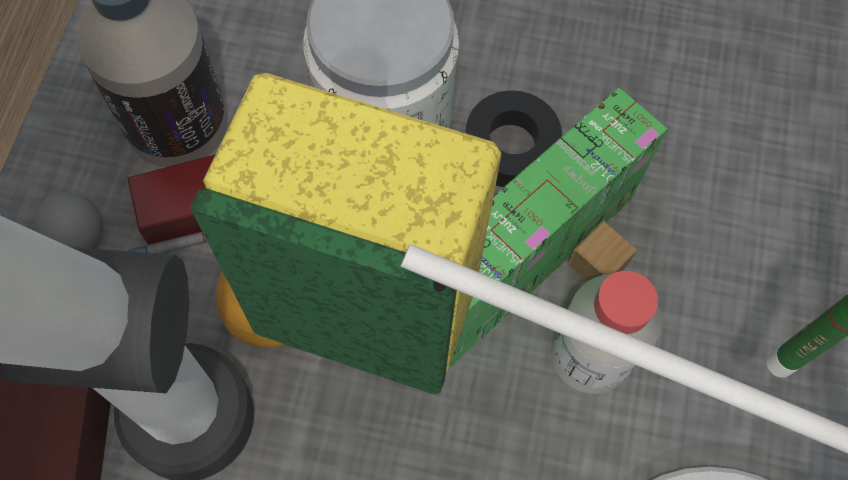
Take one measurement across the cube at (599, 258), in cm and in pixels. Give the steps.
Real size ≈ 3.4 cm
Edges: (583, 277), (620, 235)
Size in pixels = √((620 − 583)² + (277 − 235)²) = 56 px
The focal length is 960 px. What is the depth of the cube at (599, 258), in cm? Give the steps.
Distance = focal length × real size ÷ size in pixels = 960 × 3.4 ÷ 56 = 58.3 cm
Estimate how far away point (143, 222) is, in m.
0.576
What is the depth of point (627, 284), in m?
0.487
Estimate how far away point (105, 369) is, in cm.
36.1
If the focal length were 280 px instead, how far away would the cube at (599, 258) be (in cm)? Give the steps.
Distance = focal length × real size ÷ size in pixels = 280 × 3.4 ÷ 56 = 17.0 cm
